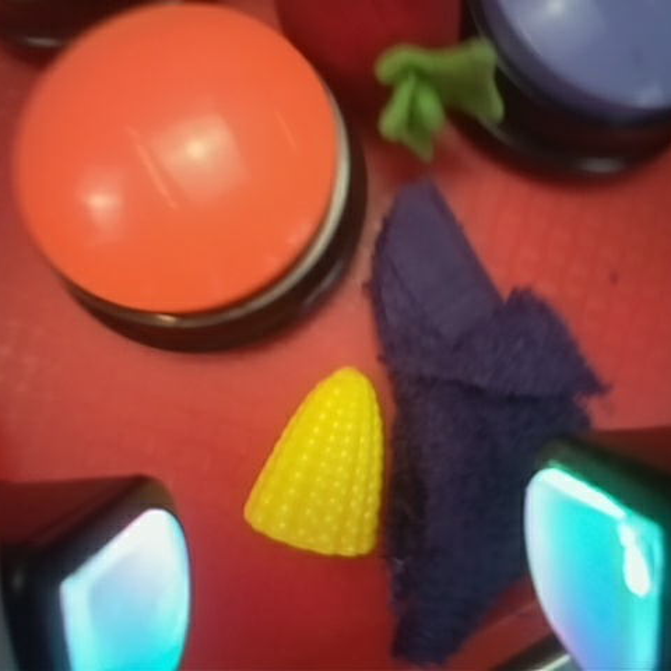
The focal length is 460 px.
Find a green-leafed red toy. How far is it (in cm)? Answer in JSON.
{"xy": [435, 84], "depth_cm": 10.4}
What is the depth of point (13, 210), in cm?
12.7
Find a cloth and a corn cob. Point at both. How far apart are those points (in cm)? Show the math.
Cloth: pixel (477, 406), depth ≈ 11.7 cm
Corn cob: pixel (320, 466), depth ≈ 10.5 cm
Gap across the image ≈ 4.1 cm
Depth gap = 11.7 - 10.5 = 1.2 cm
Distance = √(gap across the image² + depth gap²) = √(4.1² + 1.2²) = 4.3 cm
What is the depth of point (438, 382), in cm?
11.5
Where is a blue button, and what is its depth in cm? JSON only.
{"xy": [596, 56], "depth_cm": 10.6}
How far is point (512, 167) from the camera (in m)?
0.139
